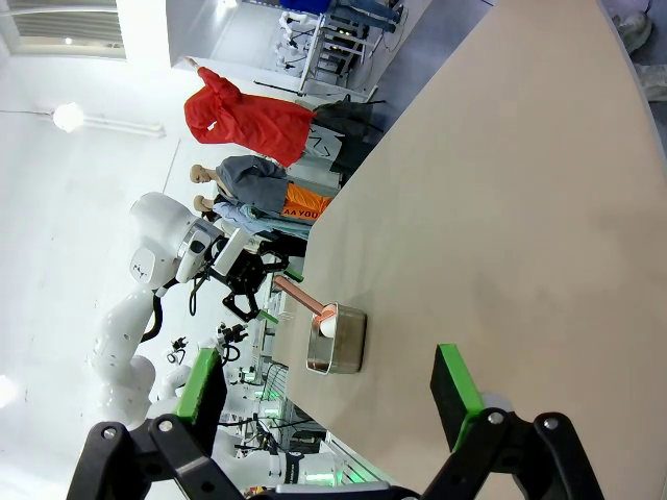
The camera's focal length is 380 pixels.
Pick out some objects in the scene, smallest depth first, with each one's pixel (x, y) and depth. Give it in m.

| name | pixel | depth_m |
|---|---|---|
| metal container | [342, 353] | 0.595 |
| red jacket | [218, 113] | 2.288 |
| grey blazer | [254, 180] | 3.475 |
| mannequin | [253, 180] | 3.475 |

